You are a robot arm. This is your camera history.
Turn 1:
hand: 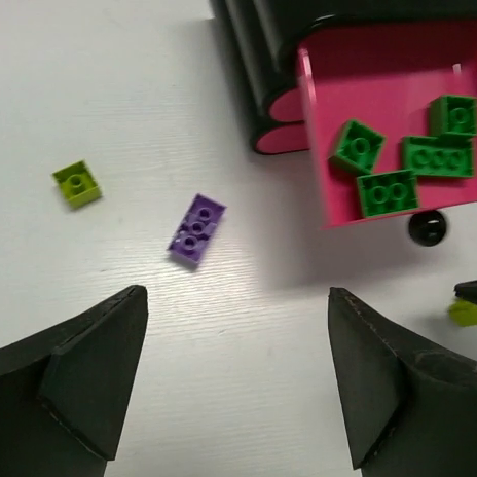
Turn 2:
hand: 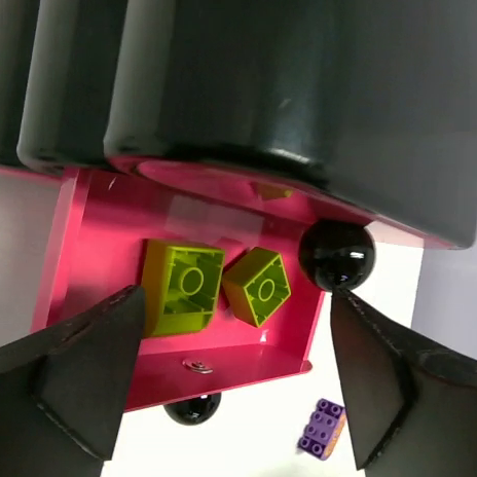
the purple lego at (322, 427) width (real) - 3.7 centimeters.
